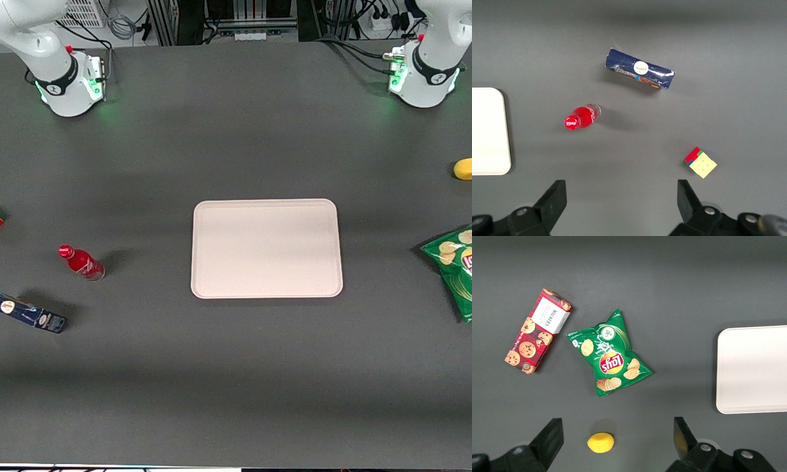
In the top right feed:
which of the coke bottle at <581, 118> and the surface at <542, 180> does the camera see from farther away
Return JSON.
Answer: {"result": "surface at <542, 180>"}
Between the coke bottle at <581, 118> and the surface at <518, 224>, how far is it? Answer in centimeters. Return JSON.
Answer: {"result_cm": 33.2}
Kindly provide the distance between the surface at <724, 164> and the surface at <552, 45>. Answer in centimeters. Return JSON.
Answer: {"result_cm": 62.5}
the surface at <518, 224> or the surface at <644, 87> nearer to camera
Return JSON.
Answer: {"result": "surface at <518, 224>"}
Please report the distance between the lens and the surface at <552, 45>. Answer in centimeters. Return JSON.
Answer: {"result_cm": 53.2}
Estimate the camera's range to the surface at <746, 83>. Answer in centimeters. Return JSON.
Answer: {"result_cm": 55.0}
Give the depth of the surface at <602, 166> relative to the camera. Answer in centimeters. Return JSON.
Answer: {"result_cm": 58.7}
